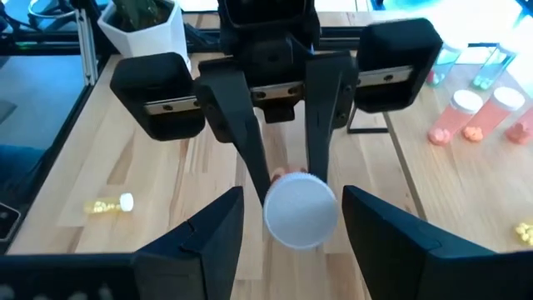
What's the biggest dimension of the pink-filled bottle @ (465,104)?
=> 6.4cm
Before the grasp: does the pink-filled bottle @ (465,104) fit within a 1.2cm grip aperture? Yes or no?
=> no
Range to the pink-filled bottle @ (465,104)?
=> 25.9cm
